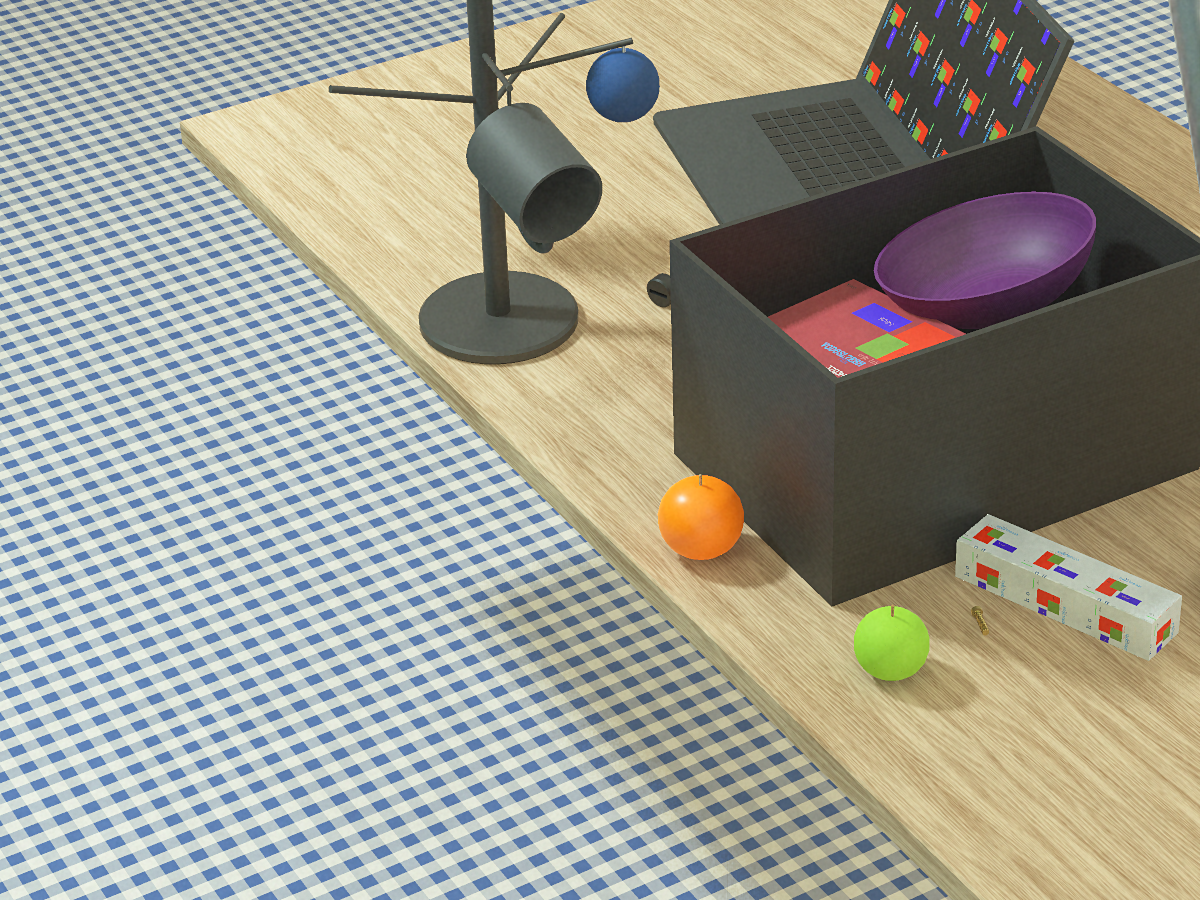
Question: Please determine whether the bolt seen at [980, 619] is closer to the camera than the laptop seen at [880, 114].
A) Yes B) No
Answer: A)

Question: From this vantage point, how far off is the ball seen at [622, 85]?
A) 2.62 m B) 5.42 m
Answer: A)

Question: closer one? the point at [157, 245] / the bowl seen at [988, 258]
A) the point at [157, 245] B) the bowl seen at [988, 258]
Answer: B)

